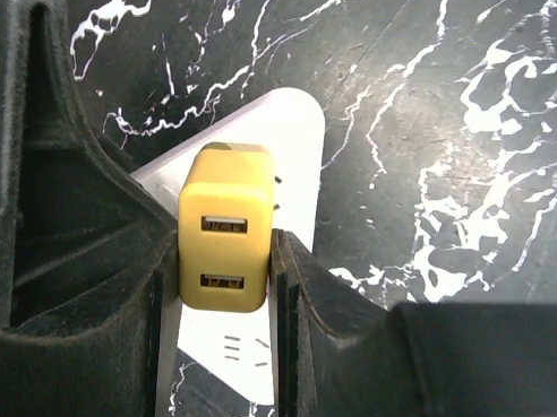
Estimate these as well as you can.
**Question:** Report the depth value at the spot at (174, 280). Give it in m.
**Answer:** Approx. 0.133 metres.

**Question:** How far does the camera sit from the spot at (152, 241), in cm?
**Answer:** Approx. 16.3 centimetres.

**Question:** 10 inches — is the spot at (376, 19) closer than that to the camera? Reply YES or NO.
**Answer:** YES.

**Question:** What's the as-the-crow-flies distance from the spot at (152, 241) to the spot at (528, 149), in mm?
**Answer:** Approx. 177 millimetres.

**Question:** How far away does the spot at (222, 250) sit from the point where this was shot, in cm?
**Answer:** Approx. 12.1 centimetres.

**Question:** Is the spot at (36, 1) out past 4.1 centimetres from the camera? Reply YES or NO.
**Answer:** YES.

